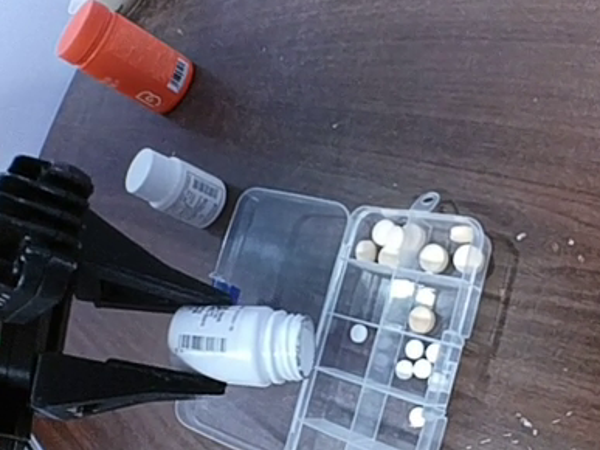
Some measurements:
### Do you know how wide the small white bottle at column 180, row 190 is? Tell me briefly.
3.3 centimetres

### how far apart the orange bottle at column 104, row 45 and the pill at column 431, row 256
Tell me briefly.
About 29.1 centimetres, straight-line.

